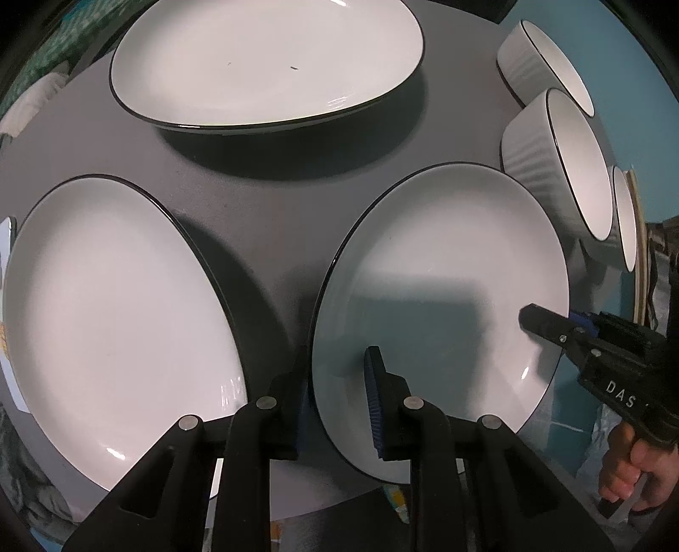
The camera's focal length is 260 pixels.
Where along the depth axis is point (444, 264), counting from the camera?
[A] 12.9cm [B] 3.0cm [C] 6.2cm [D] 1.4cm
A
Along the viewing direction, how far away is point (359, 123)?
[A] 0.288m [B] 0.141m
B
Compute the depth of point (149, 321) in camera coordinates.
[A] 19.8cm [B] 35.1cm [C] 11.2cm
C
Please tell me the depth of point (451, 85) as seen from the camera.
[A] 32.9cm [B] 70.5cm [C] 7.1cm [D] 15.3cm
D
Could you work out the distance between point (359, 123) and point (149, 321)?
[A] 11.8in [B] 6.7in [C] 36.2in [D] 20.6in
B
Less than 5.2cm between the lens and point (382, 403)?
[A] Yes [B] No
B
